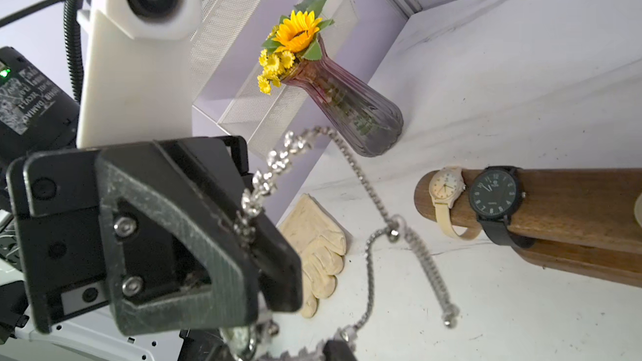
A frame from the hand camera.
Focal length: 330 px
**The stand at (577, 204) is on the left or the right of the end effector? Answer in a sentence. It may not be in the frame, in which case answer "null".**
It's right for the stand at (577, 204).

